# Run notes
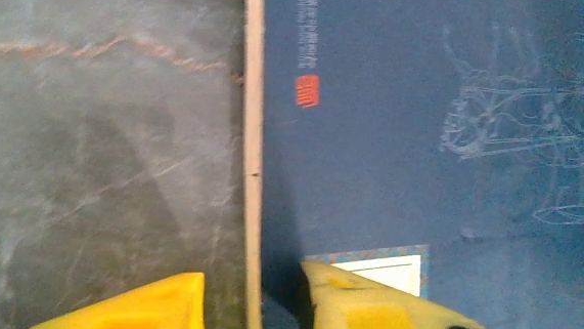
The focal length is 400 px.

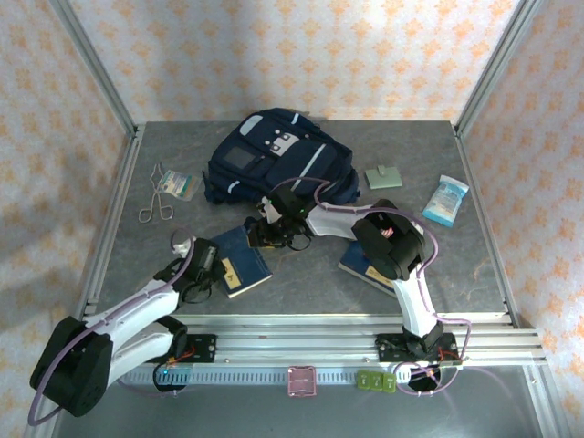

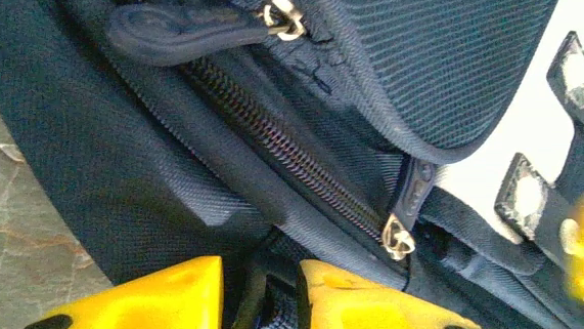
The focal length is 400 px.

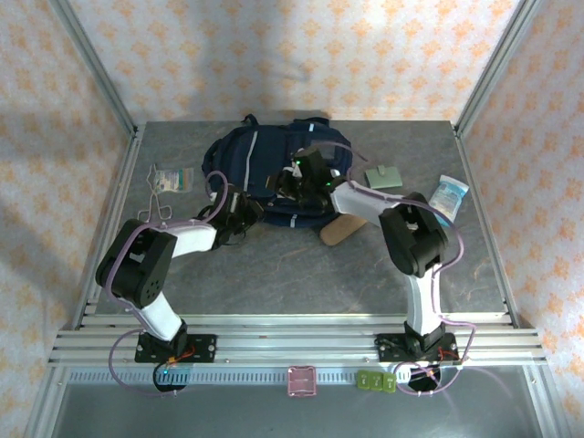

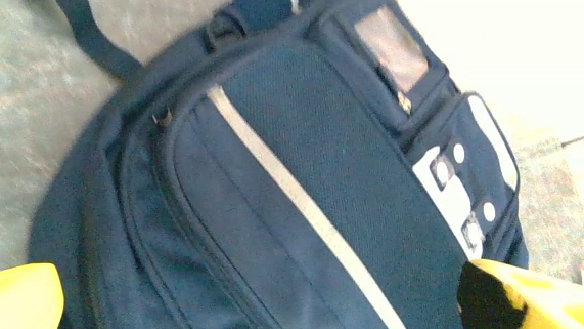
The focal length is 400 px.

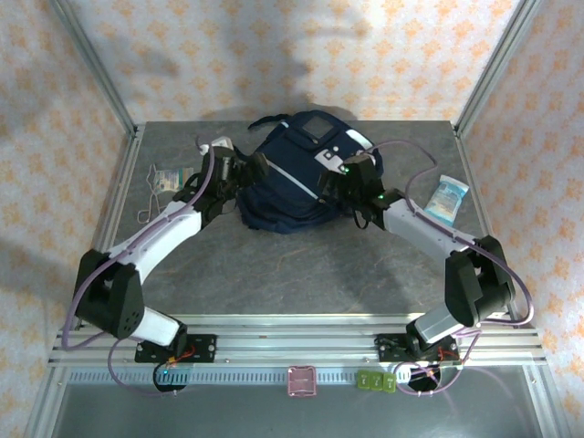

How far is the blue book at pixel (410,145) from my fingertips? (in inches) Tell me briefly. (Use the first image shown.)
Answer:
2.1 in, roughly.
